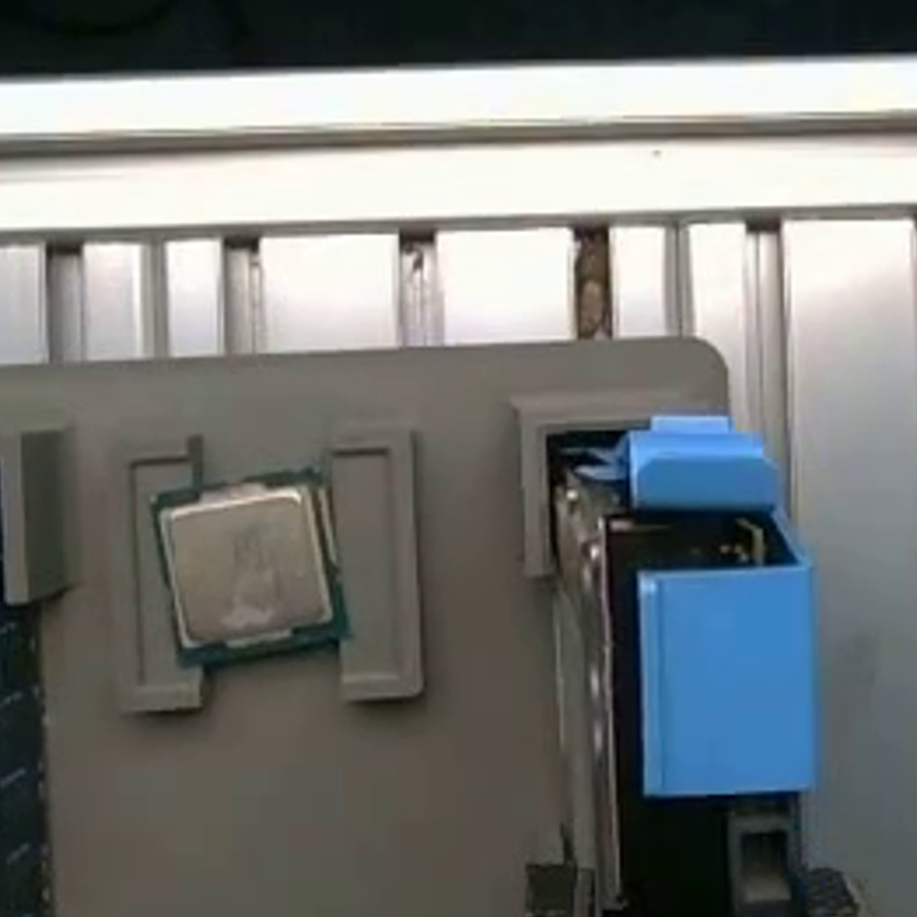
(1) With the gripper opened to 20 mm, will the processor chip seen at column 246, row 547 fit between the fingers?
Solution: No
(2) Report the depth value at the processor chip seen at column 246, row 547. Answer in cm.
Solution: Estimated at 29.5 cm.
